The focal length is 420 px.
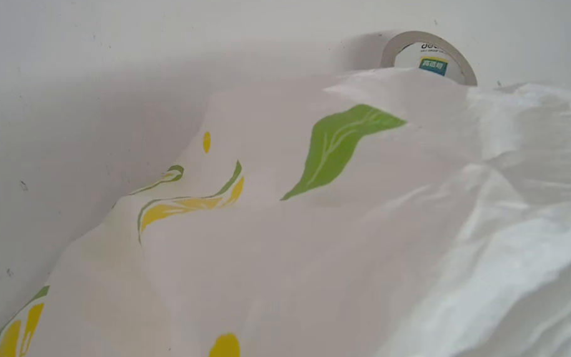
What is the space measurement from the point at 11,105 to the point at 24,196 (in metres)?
0.09

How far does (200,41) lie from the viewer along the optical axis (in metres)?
0.44

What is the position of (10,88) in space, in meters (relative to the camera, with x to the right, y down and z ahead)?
(-0.247, -0.074, 0.356)

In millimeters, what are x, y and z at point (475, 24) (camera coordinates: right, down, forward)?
(241, -185, 587)

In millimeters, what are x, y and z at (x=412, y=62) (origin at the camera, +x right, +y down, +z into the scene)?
(132, -113, 472)

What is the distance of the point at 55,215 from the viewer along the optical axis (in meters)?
0.32

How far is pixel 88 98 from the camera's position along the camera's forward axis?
37.4 cm

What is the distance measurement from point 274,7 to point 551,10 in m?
0.41

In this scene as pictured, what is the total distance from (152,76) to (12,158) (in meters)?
0.15

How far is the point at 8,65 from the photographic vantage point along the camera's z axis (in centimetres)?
36.5

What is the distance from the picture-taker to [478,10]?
60.1 cm

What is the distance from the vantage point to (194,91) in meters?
0.41

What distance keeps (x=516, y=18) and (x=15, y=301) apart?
0.67m

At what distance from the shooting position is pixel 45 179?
0.33 meters

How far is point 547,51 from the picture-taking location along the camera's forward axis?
0.60 metres

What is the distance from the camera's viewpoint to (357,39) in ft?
1.68
